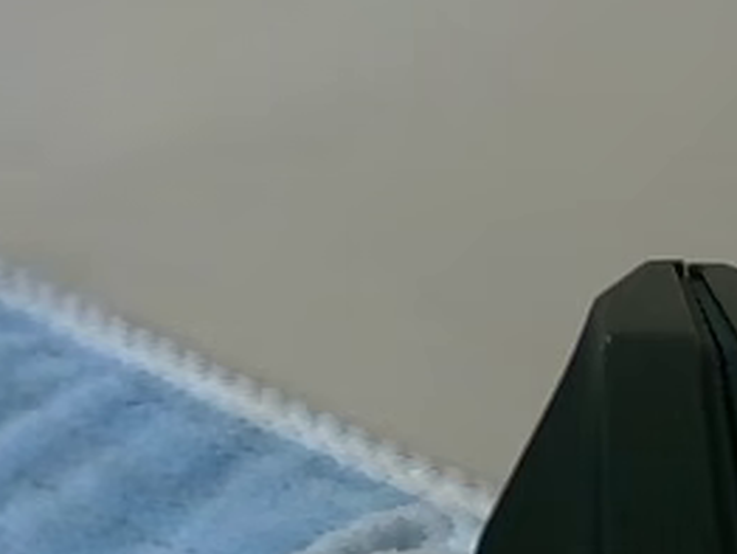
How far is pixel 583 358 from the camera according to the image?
0.076 m

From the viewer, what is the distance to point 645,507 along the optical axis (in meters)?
0.063

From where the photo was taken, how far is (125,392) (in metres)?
0.240

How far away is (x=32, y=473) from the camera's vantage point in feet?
0.734

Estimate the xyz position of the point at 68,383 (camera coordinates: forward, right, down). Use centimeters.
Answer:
(24.4, -6.0, 2.2)

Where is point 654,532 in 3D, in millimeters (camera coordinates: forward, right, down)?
(61, 16, 14)

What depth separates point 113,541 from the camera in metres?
0.206

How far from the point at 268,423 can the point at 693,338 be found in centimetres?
15.8

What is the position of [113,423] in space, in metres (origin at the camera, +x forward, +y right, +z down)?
(0.232, -0.049, 0.028)

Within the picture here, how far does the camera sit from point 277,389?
0.776 feet

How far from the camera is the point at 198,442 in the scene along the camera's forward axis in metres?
0.223

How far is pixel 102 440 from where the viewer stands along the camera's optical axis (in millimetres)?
228

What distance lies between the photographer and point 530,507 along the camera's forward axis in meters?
0.069
